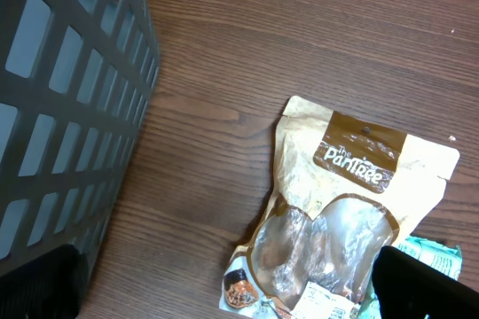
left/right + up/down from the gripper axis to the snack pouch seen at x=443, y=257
Right 20.6 cm and down 12.4 cm
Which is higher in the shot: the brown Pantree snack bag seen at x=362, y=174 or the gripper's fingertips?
The brown Pantree snack bag seen at x=362, y=174
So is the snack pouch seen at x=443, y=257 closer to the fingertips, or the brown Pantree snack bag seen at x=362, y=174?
The brown Pantree snack bag
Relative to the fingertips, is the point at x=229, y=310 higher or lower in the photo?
Lower
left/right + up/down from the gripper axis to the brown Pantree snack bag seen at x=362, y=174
Right 13.0 cm and down 5.4 cm
